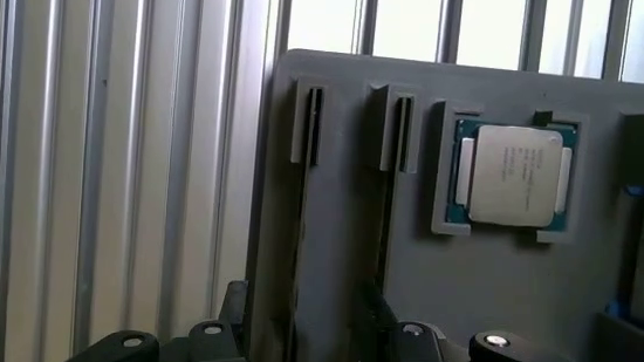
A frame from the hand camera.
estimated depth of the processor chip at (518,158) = 19.6 centimetres
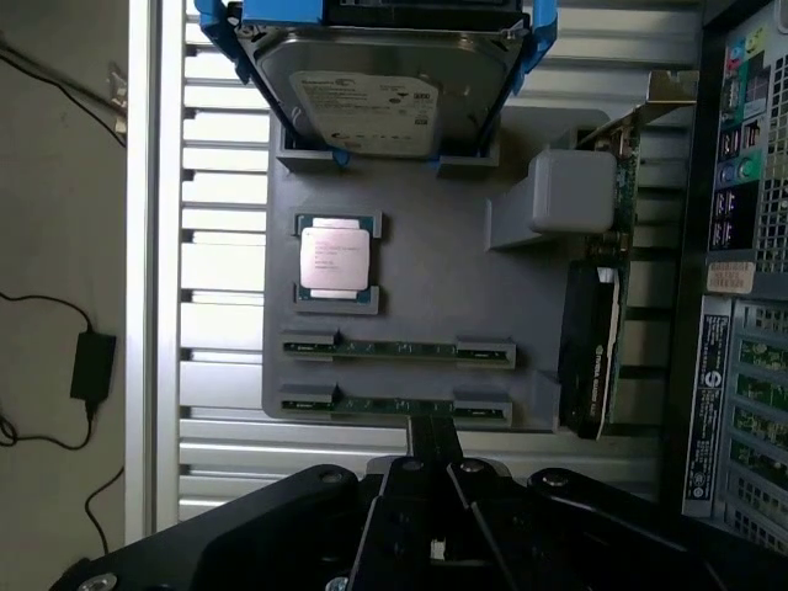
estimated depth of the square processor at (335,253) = 29.8 centimetres
